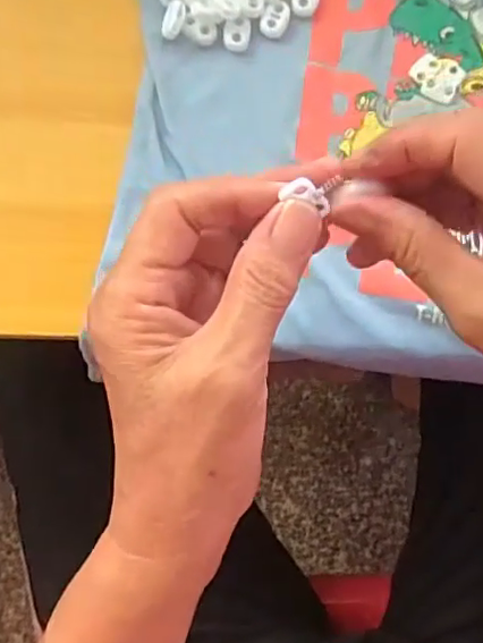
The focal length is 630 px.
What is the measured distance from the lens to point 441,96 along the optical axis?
35.0cm

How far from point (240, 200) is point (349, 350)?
0.14 meters

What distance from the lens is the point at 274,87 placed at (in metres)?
0.36

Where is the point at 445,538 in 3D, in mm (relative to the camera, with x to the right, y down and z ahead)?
(138, 146, 416)

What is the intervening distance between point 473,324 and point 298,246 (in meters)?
0.07

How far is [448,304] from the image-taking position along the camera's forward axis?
221mm

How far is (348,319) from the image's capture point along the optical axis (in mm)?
329

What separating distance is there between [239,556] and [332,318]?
189mm

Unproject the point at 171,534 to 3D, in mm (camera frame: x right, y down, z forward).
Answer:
(-23, 70, 208)

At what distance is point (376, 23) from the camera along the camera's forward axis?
0.36 m

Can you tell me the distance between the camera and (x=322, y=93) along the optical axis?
1.167 feet

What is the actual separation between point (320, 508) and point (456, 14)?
2.070 ft

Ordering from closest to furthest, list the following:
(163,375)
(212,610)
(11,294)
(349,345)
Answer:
(163,375) → (349,345) → (11,294) → (212,610)

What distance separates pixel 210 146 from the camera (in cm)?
35.3

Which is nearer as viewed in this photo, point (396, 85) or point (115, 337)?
point (115, 337)

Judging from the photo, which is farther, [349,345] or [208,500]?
[349,345]

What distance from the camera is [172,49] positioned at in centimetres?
36.0

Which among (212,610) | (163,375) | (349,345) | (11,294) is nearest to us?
(163,375)

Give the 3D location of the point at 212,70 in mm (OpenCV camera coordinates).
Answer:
(-16, -142, 360)

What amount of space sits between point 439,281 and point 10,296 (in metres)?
0.24

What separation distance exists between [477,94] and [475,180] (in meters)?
0.18

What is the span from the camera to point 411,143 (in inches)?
8.22

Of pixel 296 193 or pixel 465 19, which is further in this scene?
pixel 465 19
